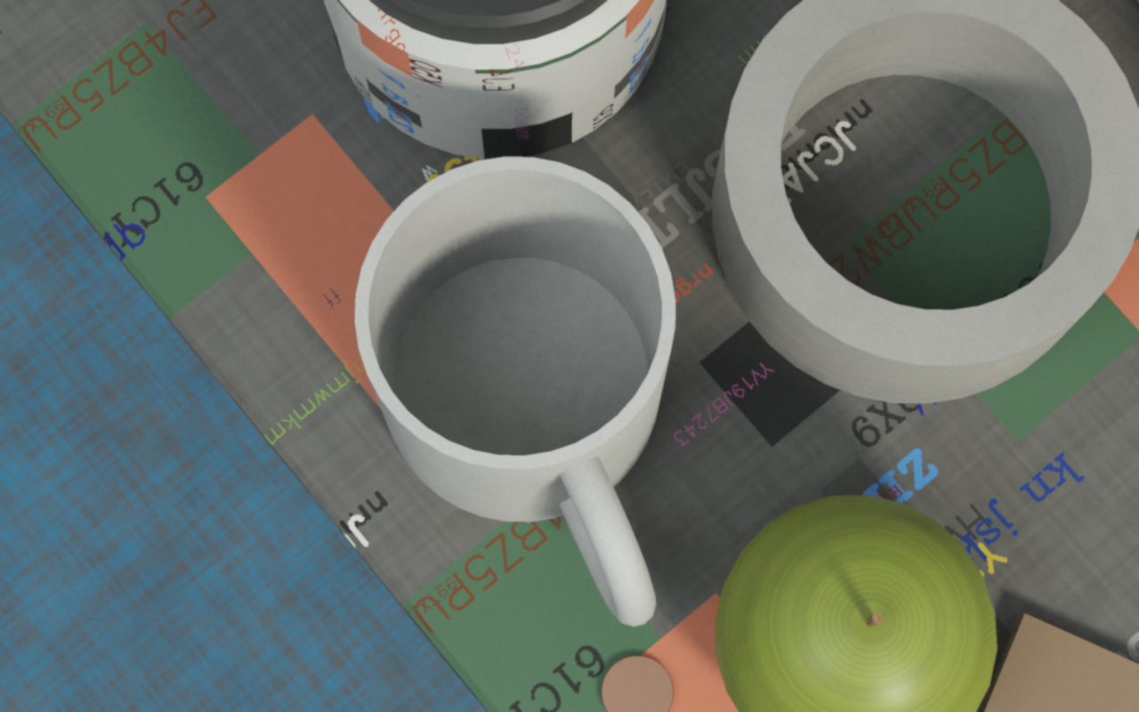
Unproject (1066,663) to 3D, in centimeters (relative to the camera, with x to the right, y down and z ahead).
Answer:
(12.4, 7.7, 57.7)

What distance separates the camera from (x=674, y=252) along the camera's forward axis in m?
0.607

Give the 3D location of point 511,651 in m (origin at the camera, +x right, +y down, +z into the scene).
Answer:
(-0.015, 0.075, 0.585)

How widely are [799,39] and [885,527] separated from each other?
0.404 ft

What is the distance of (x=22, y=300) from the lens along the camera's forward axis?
1.335 meters

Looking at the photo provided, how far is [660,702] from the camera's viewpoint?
1.905 ft

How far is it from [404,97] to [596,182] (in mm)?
74

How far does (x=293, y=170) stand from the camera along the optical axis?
2.006 ft

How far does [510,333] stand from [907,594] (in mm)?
131

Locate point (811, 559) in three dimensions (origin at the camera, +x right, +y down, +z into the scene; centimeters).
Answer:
(5.6, 4.7, 53.3)

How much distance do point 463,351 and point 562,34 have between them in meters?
0.100

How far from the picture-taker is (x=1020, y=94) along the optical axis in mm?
598

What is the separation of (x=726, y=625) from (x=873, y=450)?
7.7cm

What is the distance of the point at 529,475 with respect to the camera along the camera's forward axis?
52.0 centimetres

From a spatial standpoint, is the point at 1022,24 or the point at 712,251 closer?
the point at 1022,24

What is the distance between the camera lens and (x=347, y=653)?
129.3 cm

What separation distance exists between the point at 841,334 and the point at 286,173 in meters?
0.157

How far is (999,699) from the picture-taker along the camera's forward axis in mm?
576

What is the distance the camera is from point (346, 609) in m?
1.298

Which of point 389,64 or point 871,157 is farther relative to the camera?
point 871,157
